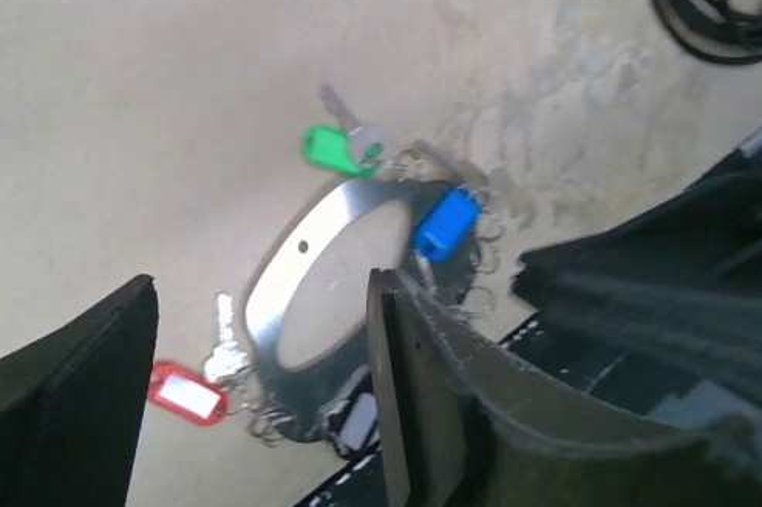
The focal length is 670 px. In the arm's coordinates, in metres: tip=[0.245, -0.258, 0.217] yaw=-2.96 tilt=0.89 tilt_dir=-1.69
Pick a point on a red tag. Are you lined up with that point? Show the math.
Red tag: pixel (180, 391)
Spot straight below the gripper: (150, 215)
Gap right in the image ≈ 0.015 m
Gap up in the image ≈ -0.091 m
Image right, in the arm's axes = (cos(yaw), sin(yaw)) = (cos(-2.96), sin(-2.96)) = (-0.984, -0.181)
Image up, in the arm's axes = (-sin(yaw), cos(yaw)) = (0.181, -0.984)
Move = gap right × image right + gap up × image up = 0.015 × (-0.984, -0.181) + (-0.091) × (0.181, -0.984) = (-0.031, 0.087) m
New position = tip + move = (0.245, -0.258) + (-0.031, 0.087) = (0.214, -0.171) m
Distance to move = √((-0.031)² + 0.087²) = 0.092 m
Lined up (within 0.02 m)? 0.092 ≥ 0.02, so no
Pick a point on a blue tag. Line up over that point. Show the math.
Blue tag: pixel (444, 226)
Spot straight below the gripper: (150, 215)
Gap right in the image ≈ 0.164 m
Gap up in the image ≈ -0.009 m
Image right, in the arm's axes = (cos(yaw), sin(yaw)) = (cos(-2.96), sin(-2.96)) = (-0.984, -0.181)
Image up, in the arm's axes = (-sin(yaw), cos(yaw)) = (0.181, -0.984)
Move = gap right × image right + gap up × image up = 0.164 × (-0.984, -0.181) + (-0.009) × (0.181, -0.984) = (-0.163, -0.021) m
New position = tip + move = (0.245, -0.258) + (-0.163, -0.021) = (0.082, -0.279) m
Distance to move = √((-0.163)² + (-0.021)²) = 0.164 m
Lined up before the move (within 0.02 m)? 0.164 ≥ 0.02, so no
